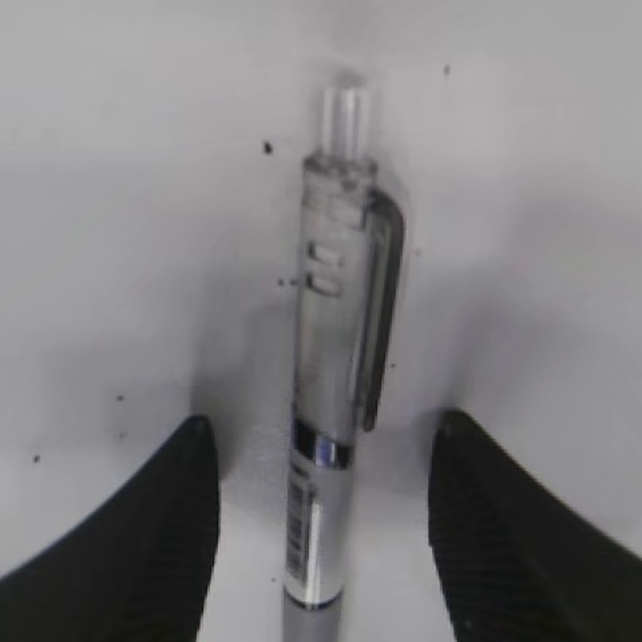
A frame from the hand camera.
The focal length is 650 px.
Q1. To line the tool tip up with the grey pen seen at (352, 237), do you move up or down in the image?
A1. Up

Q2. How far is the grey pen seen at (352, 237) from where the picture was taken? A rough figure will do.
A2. 9 cm

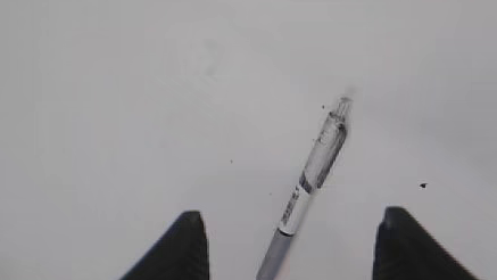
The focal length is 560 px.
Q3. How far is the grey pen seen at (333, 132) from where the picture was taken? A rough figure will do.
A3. 34 cm

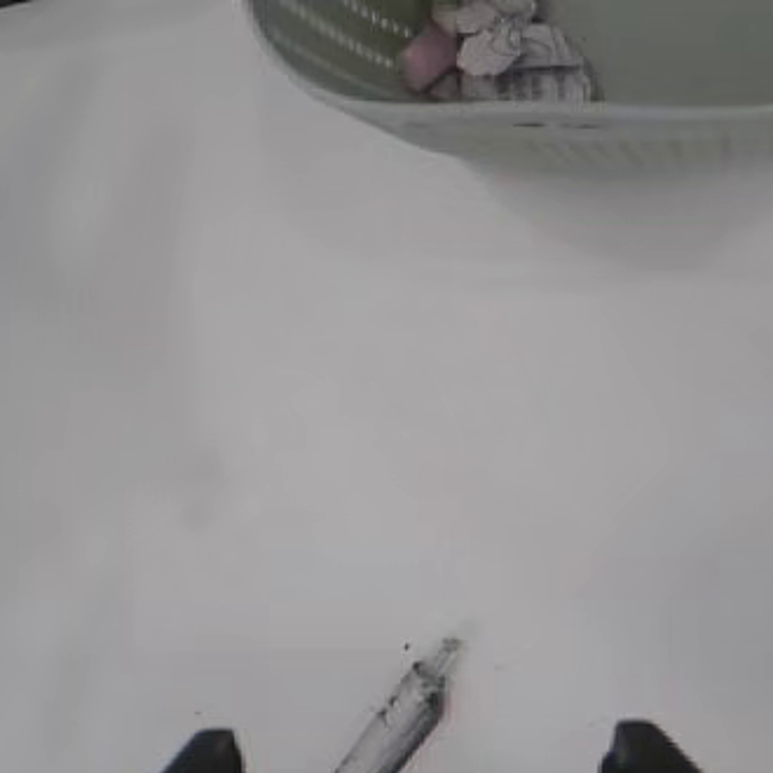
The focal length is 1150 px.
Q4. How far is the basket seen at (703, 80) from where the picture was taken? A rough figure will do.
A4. 31 cm

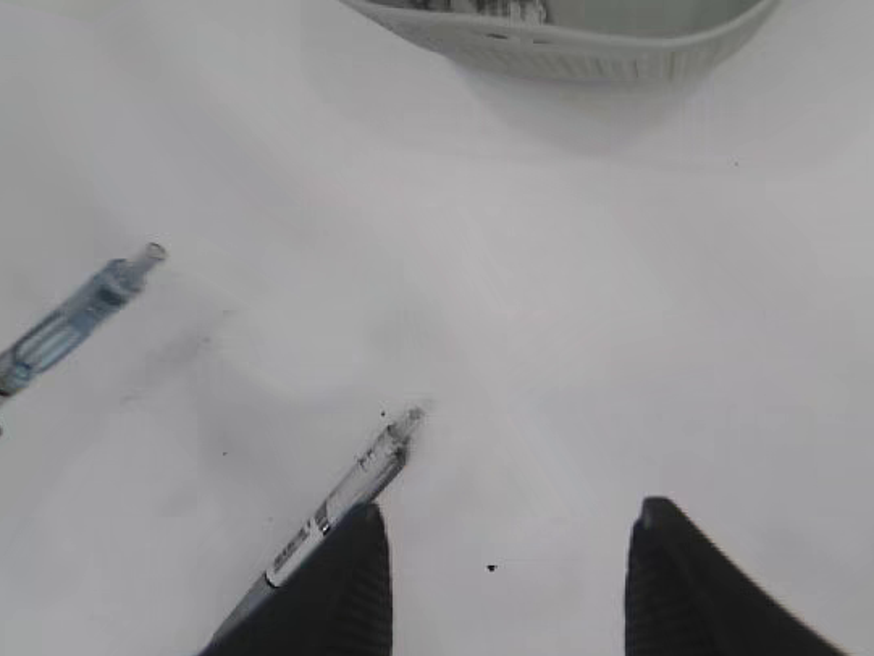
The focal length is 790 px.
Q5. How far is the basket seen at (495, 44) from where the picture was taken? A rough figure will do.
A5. 23 cm

